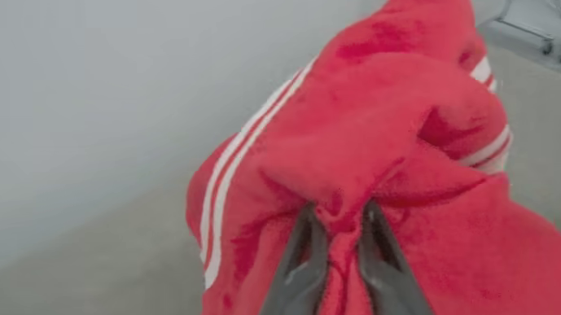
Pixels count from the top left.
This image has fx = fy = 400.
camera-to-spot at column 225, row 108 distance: 49.0 cm.
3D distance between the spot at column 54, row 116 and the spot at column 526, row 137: 46.5 cm.
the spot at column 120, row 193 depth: 45.3 cm.
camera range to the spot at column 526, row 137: 41.0 cm.
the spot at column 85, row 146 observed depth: 40.5 cm.
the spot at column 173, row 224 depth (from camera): 34.4 cm.
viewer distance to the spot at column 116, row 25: 36.9 cm.
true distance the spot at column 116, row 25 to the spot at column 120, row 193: 17.6 cm.
